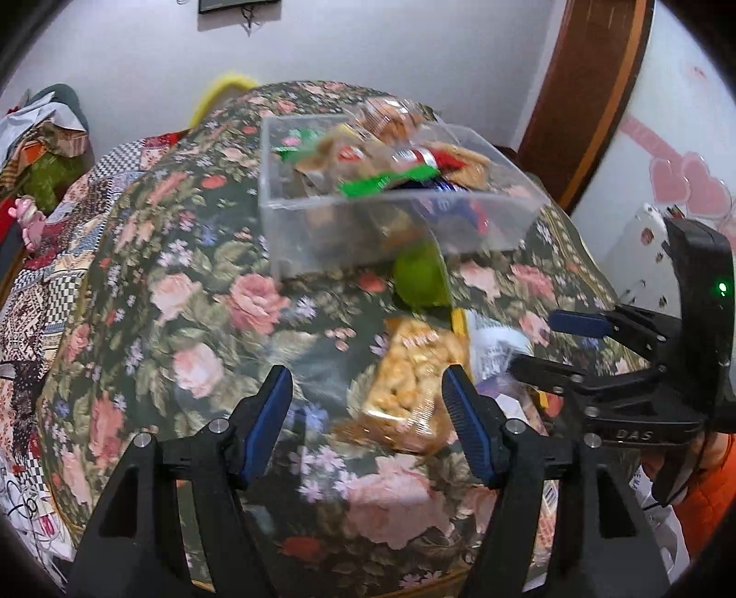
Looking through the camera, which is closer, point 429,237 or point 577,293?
point 429,237

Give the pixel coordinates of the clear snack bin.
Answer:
(396,221)

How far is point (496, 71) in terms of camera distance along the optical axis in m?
1.34

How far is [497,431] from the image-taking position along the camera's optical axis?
0.07 meters

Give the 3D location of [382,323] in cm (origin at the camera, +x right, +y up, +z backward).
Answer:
(0.9, -1.8, -19.9)

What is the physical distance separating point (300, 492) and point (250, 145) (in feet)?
1.61

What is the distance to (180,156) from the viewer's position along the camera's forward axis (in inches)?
14.69

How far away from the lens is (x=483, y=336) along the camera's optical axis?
0.17 metres

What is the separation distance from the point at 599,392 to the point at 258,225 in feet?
0.93

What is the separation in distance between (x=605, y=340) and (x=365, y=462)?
10.43 inches

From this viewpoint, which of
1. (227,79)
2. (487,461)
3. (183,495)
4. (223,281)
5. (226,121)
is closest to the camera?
(487,461)

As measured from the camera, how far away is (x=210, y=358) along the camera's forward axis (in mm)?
157

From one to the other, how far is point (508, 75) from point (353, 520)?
7.723ft

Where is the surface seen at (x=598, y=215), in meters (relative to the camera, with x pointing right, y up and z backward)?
(1.071, 0.385, -0.958)

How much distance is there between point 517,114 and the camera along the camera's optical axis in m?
1.70

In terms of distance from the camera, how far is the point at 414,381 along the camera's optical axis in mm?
142

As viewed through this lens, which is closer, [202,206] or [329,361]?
[329,361]

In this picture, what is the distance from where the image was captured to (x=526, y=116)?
166.3 cm
